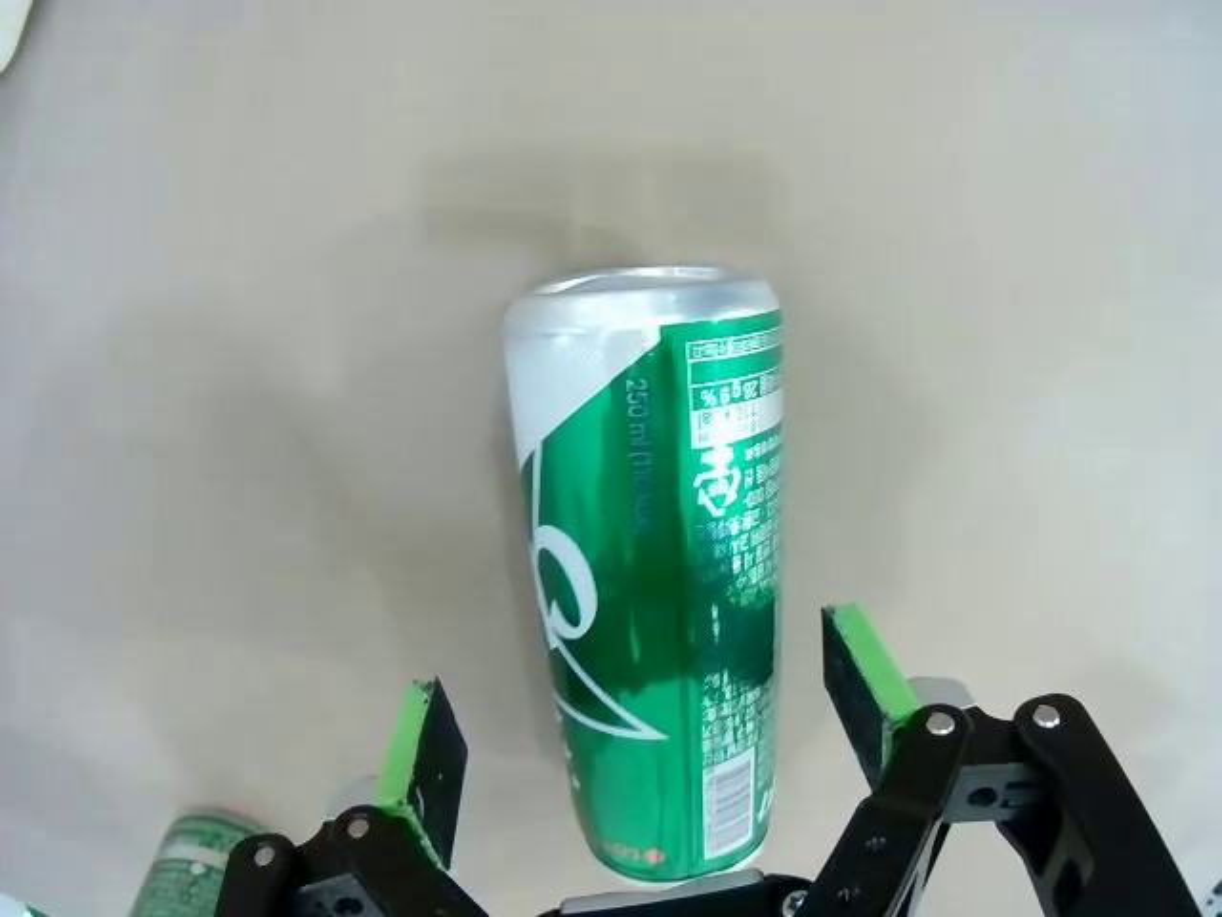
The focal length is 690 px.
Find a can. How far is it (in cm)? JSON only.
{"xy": [642, 367], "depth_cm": 11.4}
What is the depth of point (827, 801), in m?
0.213
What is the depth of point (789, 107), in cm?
14.3
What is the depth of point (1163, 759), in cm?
25.0
